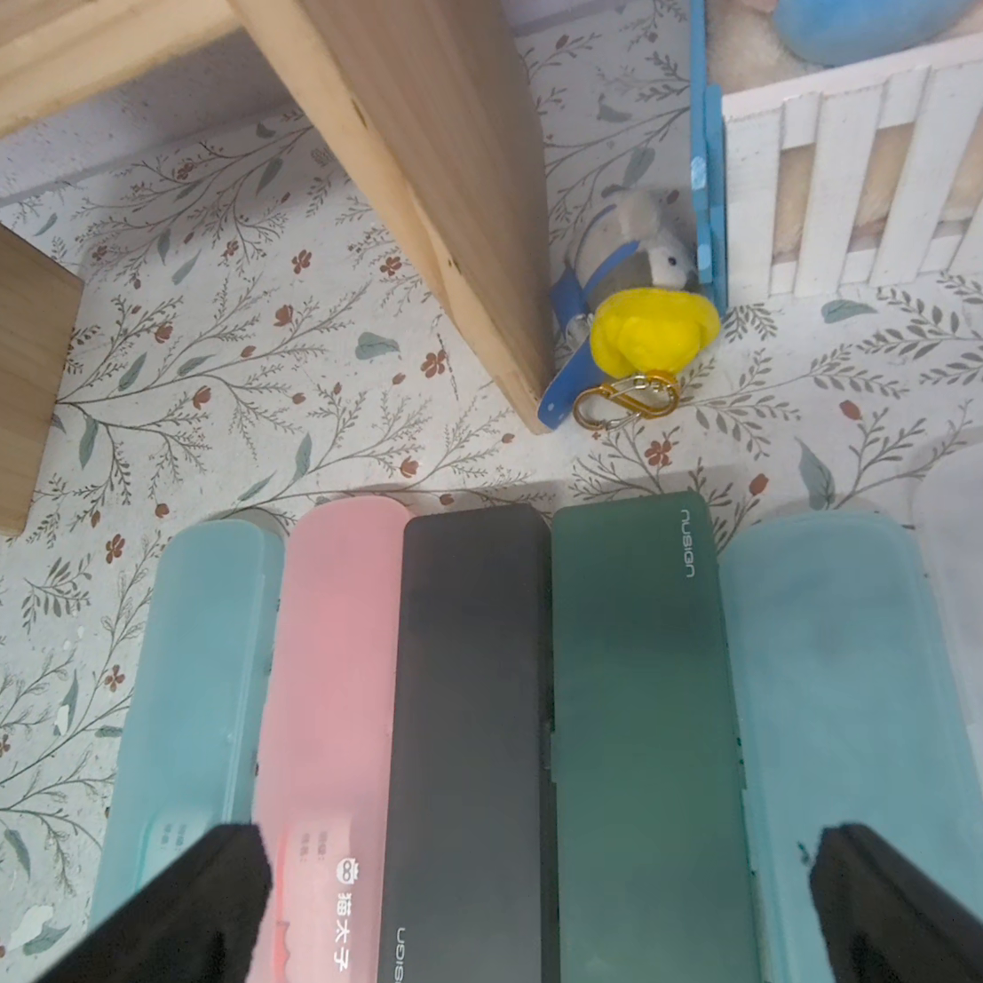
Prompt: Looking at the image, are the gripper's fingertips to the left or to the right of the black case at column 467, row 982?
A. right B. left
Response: A. right

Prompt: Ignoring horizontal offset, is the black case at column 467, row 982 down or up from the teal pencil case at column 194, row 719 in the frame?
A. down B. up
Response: A. down

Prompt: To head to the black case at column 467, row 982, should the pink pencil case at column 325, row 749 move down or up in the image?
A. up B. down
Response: B. down

